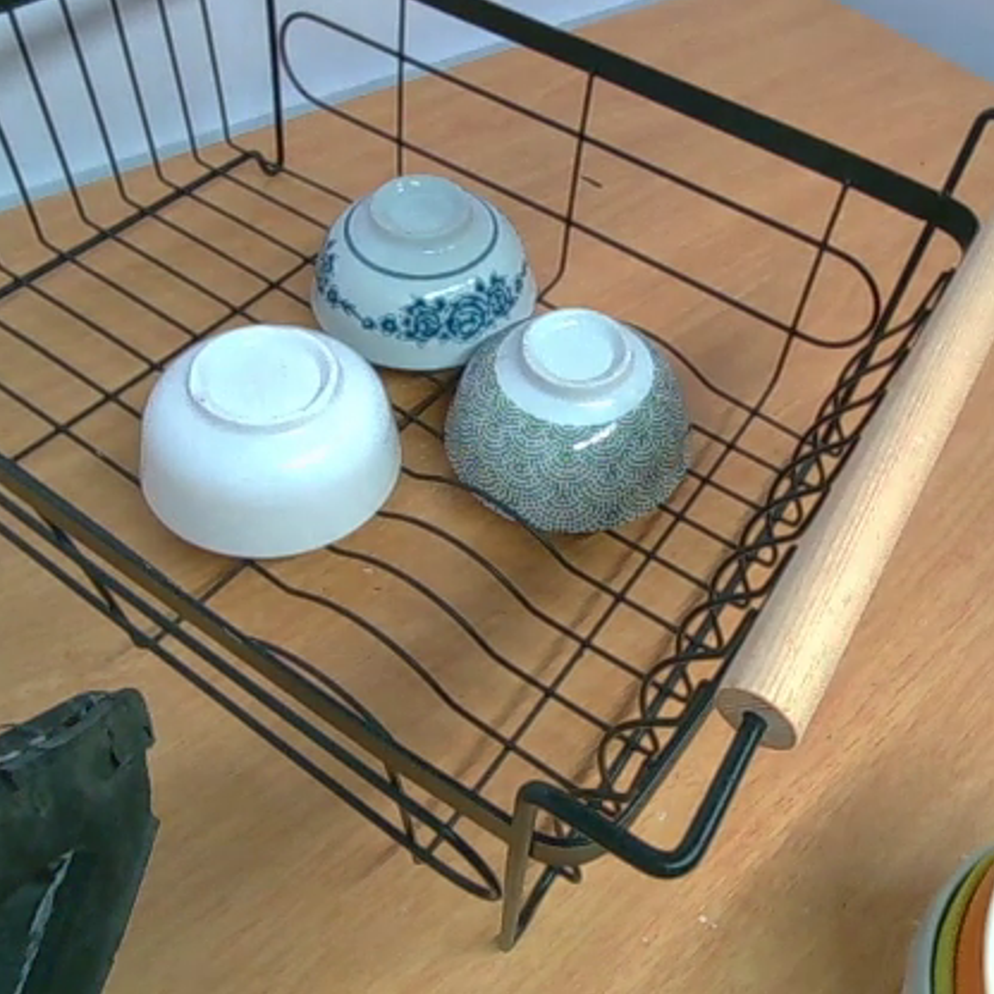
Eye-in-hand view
Operator: For the next grasp on the white bowl near <271, 450>, shift left or shift right? Reply in plain English.
Robot: Left, as far as I can tell.
Operator: The dish rack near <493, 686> left of the gripper?
Robot: Yes
Operator: Estimate how much forward motion is left before the fingertips come level with the dish rack. Reply in plain English.
Robot: Approx. 0.223 m.
